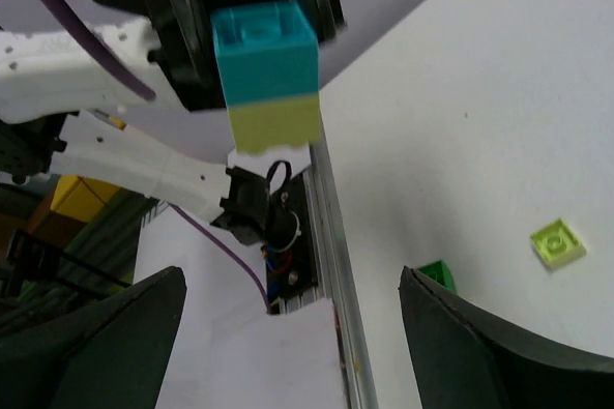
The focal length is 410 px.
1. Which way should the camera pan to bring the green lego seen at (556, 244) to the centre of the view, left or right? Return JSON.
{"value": "right"}
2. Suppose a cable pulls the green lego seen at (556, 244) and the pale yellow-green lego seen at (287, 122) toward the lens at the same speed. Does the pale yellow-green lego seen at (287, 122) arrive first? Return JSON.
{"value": "yes"}
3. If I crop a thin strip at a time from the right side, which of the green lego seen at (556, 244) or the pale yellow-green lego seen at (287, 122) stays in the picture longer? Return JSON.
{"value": "the pale yellow-green lego"}
